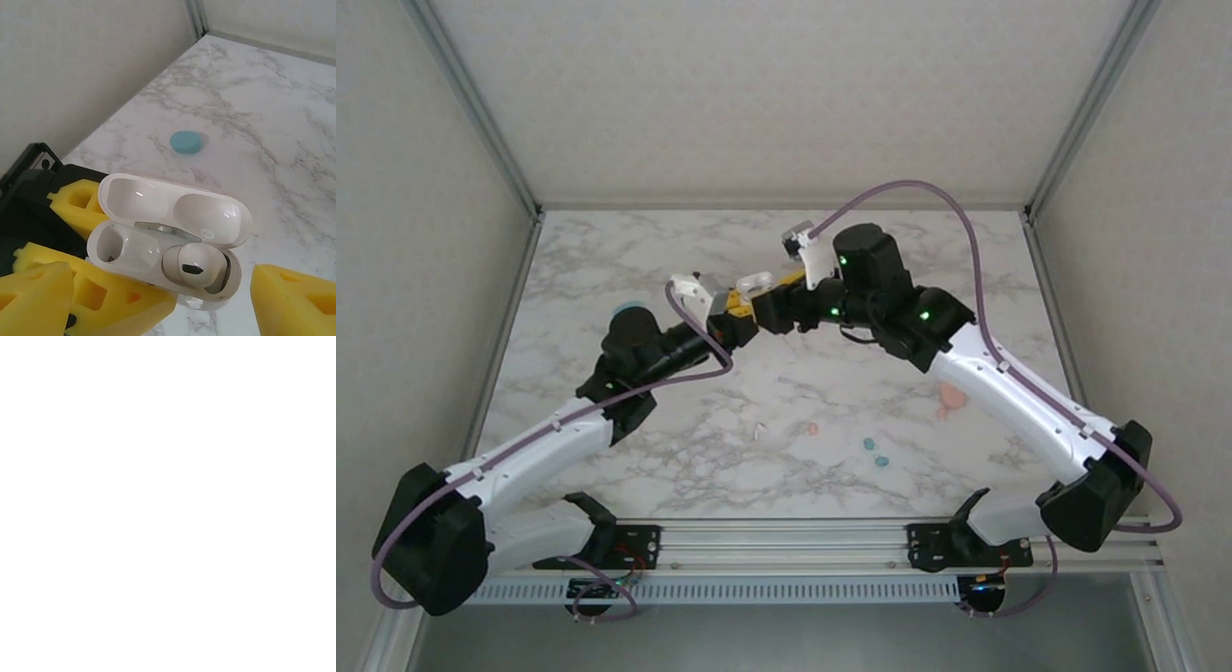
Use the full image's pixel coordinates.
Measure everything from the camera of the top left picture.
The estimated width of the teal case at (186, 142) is 6 cm.
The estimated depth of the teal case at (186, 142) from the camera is 52 cm.
